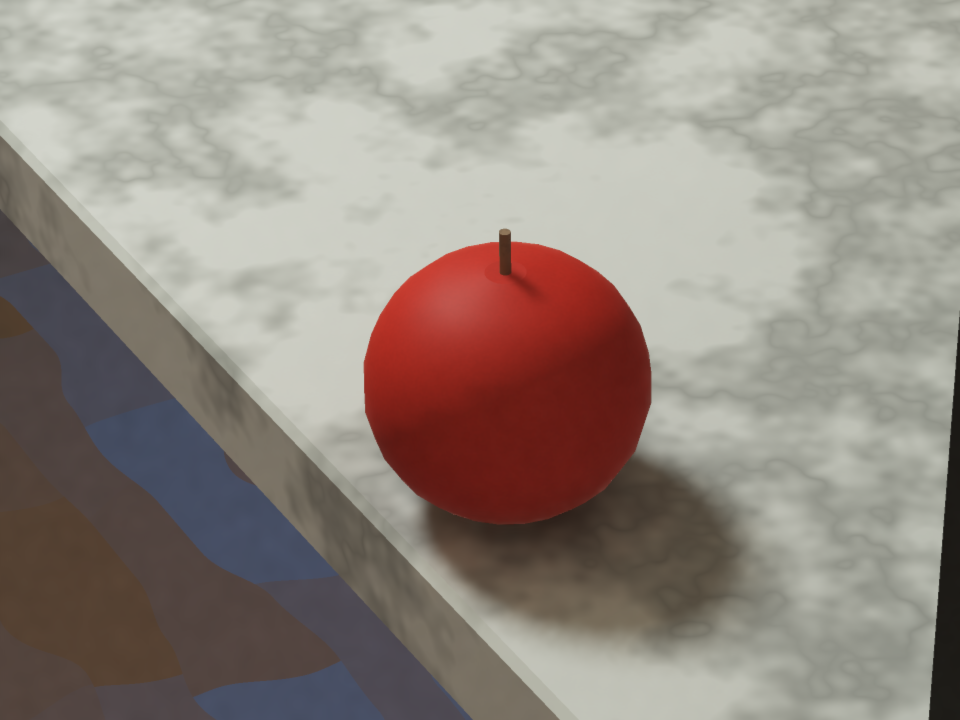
[request] camera distance: the point at (516,83) less than the point at (506,336)?
[reply] nope
[request] If you measured straight from the point at (604,421) to the point at (414,175) with a ruler, what would you get? Use centimetres. Leave out the unit.
[reply] 16.1
[request] For the point at (308,57) and the point at (930,566), whose distance to the camera is larger?
[reply] point at (308,57)
[request] What's the distance from my viewpoint to the point at (414,175)? Use centimetres. Leave out the unit.
[reply] 85.8
[request] Can you tell how far the point at (604,421) is from the camera? Use centimetres. Leave out the unit.
[reply] 71.3
